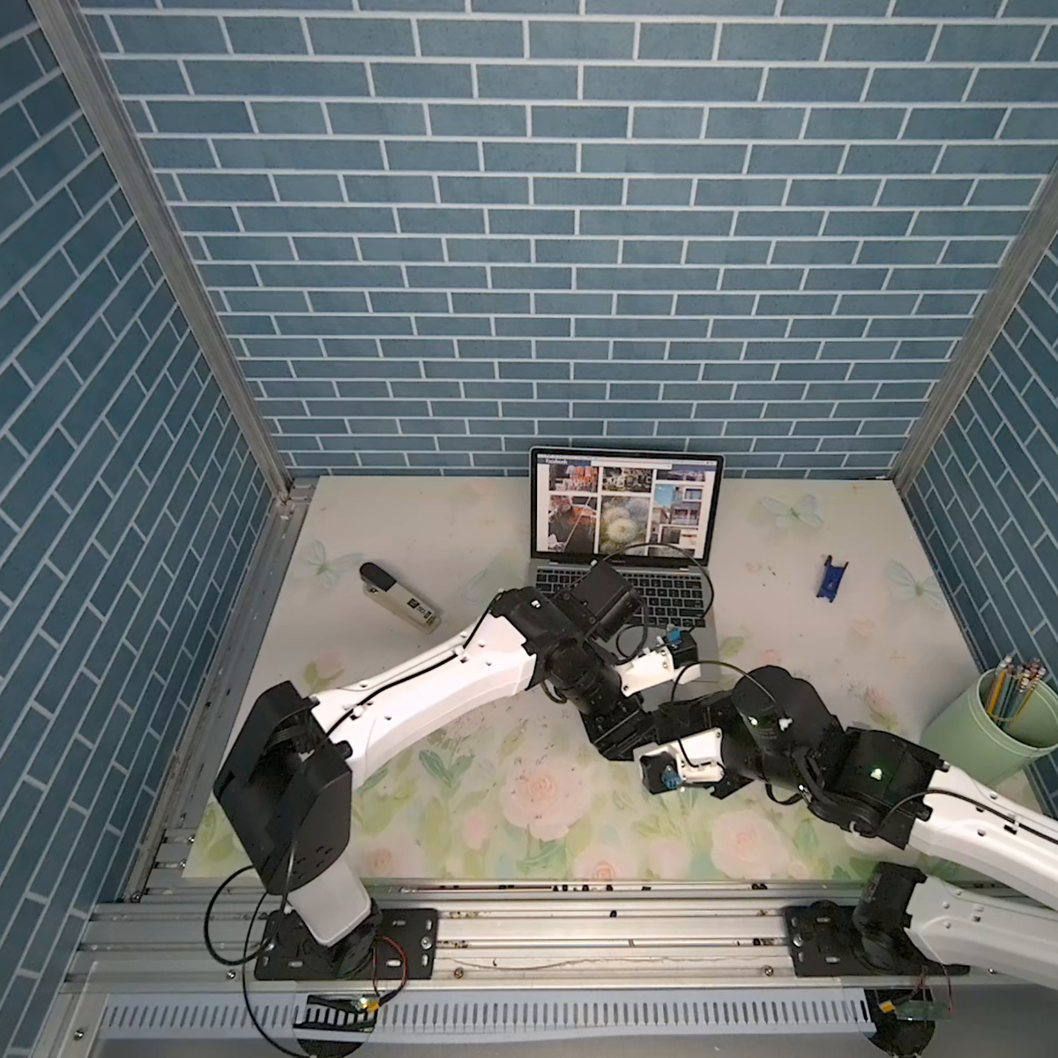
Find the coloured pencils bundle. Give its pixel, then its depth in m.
(1014, 681), 0.782 m
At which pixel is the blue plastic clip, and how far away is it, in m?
(833, 573), 1.081 m
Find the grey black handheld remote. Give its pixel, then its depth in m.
(377, 583), 1.020 m
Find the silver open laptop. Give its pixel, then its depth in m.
(651, 514), 1.049 m
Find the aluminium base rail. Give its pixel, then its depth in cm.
(495, 937), 77.0 cm
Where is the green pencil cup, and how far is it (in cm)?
(968, 739), 78.0 cm
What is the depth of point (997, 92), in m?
0.781
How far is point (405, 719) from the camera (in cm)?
47.9
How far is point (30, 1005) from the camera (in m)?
0.681
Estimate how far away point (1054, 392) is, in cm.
88.7
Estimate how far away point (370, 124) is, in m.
0.800
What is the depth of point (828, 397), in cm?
112.6
